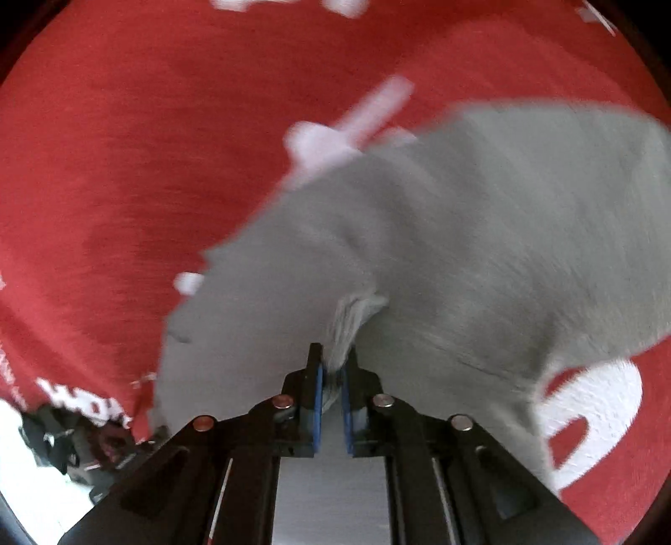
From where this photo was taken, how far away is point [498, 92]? roughly 12.9 cm
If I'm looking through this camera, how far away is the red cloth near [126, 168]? roughly 14.6 cm
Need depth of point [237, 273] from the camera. roughly 23.8 cm
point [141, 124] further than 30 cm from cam no
